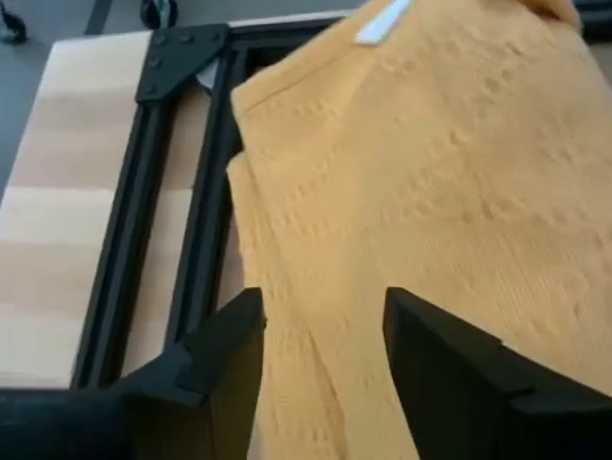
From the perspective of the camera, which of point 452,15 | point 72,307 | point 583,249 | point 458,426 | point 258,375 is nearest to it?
point 458,426

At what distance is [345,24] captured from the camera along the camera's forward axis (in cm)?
20.9

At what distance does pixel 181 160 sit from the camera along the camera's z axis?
0.287 metres

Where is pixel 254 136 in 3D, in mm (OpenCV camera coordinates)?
(-28, -49, 227)

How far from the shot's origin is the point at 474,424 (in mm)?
66

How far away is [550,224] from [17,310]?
0.311 metres

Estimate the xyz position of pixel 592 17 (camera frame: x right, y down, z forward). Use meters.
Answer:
(0.161, -0.119, 0.255)

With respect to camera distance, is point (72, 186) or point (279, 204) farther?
point (72, 186)

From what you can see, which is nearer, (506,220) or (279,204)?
(506,220)

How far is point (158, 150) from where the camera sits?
0.942ft

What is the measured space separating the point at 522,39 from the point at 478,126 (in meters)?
0.036

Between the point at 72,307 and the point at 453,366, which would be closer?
the point at 453,366

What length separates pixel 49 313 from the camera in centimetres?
27.0

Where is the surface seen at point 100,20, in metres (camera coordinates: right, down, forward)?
(-0.724, -0.736, 1.458)

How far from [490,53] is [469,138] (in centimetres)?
3.4

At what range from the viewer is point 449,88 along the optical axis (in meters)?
0.175

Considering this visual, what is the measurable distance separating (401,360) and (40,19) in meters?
1.921

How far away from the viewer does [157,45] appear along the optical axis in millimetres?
304

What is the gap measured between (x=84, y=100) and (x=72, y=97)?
0.044 ft

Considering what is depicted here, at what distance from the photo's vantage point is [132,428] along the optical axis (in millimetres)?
35

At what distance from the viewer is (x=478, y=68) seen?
0.171 meters

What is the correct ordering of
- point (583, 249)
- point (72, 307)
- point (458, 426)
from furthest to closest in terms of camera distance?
point (72, 307) → point (583, 249) → point (458, 426)

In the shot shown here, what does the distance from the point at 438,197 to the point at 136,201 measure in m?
0.190
